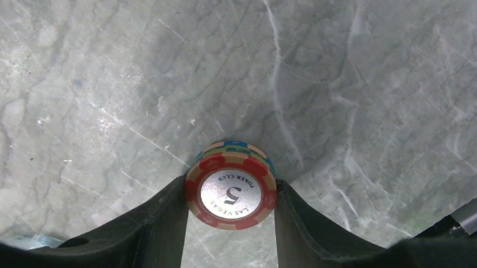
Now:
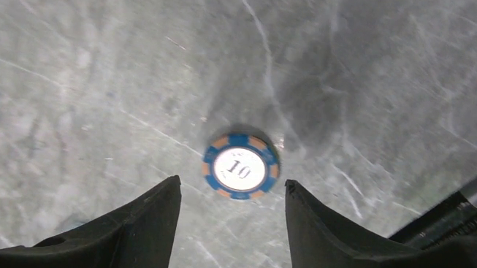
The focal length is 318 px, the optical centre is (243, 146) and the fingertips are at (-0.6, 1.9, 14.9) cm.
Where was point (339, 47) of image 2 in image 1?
[356, 52]
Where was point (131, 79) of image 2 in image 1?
[107, 66]
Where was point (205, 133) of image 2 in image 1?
[192, 137]
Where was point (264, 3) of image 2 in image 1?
out of view
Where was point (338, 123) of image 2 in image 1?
[343, 137]
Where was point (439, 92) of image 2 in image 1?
[450, 111]
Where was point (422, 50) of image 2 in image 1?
[441, 64]
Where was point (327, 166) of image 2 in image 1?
[325, 182]
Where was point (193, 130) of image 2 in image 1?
[178, 133]
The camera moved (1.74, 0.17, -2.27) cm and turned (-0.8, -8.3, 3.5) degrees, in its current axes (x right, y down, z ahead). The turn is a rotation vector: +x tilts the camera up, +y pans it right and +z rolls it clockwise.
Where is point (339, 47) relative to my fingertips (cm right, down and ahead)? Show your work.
Match in image 1: (356, 52)
Lens distortion: small
With the camera's turn undone = (356, 52) rotated by (0.8, 8.3, -3.5) degrees = (405, 32)
Disparity in x = 405 - 339 = 66 px
Pixels from centre = 405 - 243 = 162 px
Depth = (focal length · move right - pixels from centre · move ahead) / disparity = (318 · 1.74 - 162 · (-2.27)) / 66 = (553.32 - (-367.74)) / 66 = 921.06 / 66 = 14.0 cm
Right of the camera = (x - centre x) · depth / focal length = (339 - 243) · 14.0 / 318 = 4.2 cm
Down from the camera = (y - centre y) · depth / focal length = (47 - 146) · 14.0 / 318 = -4.4 cm
From the fingertips = (right, down, depth) - fingertips = (4.2, -4.4, 14.0) - (-0.6, 1.9, 14.9) = (4.8, -6.3, -0.9) cm
Would the fingertips close on that exact spot? no
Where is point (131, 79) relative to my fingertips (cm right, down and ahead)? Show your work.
Match in image 1: (107, 66)
Lens distortion: small
With the camera's turn undone = (107, 66) rotated by (0.8, 8.3, -3.5) degrees = (154, 72)
Disparity in x = 154 - 131 = 23 px
Pixels from centre = 154 - 243 = -89 px
Depth = (focal length · move right - pixels from centre · move ahead) / disparity = (318 · 1.74 - (-89) · (-2.27)) / 23 = (553.32 - 202.03) / 23 = 351.29 / 23 = 15.3 cm
Right of the camera = (x - centre x) · depth / focal length = (131 - 243) · 15.3 / 318 = -5.4 cm
Down from the camera = (y - centre y) · depth / focal length = (79 - 146) · 15.3 / 318 = -3.2 cm
From the fingertips = (right, down, depth) - fingertips = (-5.4, -3.2, 15.3) - (-0.6, 1.9, 14.9) = (-4.8, -5.1, 0.4) cm
Would the fingertips close on that exact spot? no
